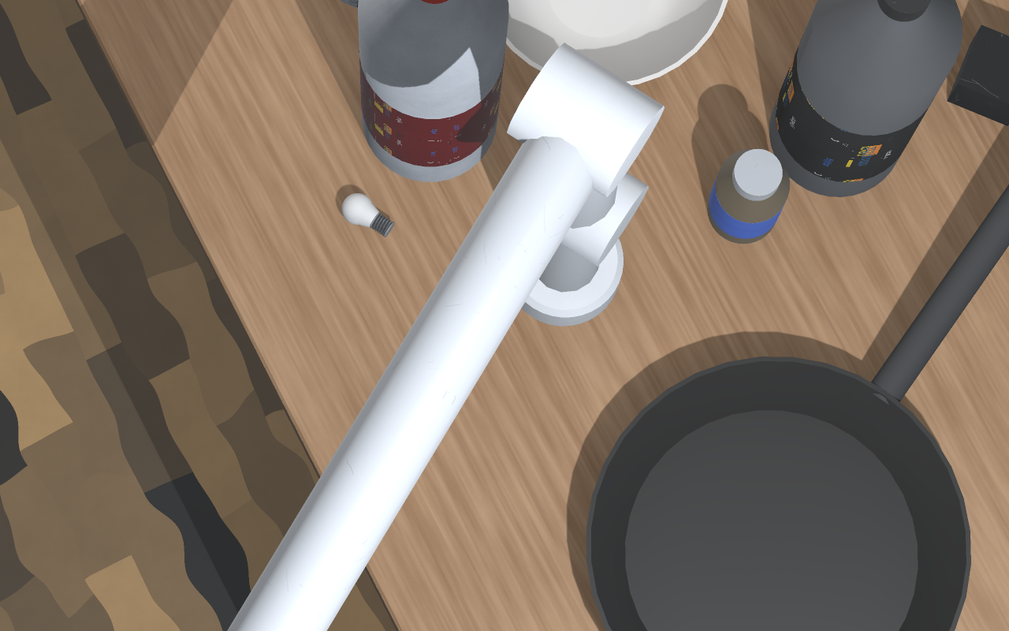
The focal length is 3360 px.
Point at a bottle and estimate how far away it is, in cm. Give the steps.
Location: (748, 196)
Opposite edges: (715, 180), (780, 211)
Apparent size = sqrt((780 - 715)^2 + (211 - 180)^2) = 72 px
True size: about 4.5 cm
Distance from the camera = focal length * true size / apparent size = 3360 * 4.5 / 72 = 210.0 cm
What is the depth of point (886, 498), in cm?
213.2
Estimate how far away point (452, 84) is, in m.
1.949
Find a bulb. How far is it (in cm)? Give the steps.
Location: (365, 214)
Opposite edges: (346, 198), (386, 236)
Apparent size = sqrt((386 - 346)^2 + (236 - 198)^2) = 55 px
True size: about 3.5 cm
Distance from the camera = focal length * true size / apparent size = 3360 * 3.5 / 55 = 213.8 cm
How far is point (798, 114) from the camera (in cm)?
206.5
